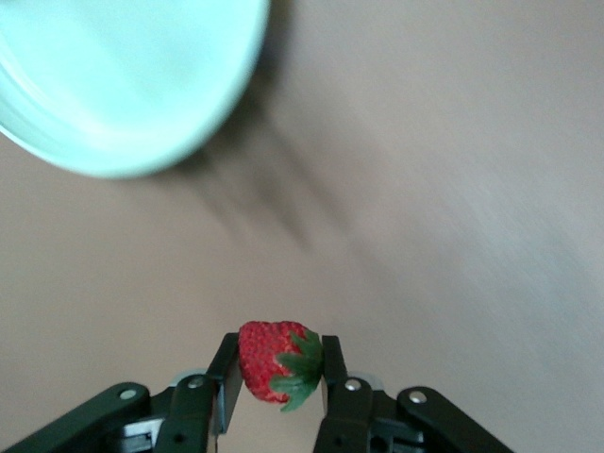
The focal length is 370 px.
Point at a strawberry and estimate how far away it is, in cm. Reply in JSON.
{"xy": [279, 353], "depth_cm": 13.7}
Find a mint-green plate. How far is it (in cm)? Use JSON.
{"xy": [116, 87], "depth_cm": 20.7}
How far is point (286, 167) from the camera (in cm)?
20.8
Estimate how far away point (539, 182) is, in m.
0.18
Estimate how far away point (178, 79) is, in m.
0.20
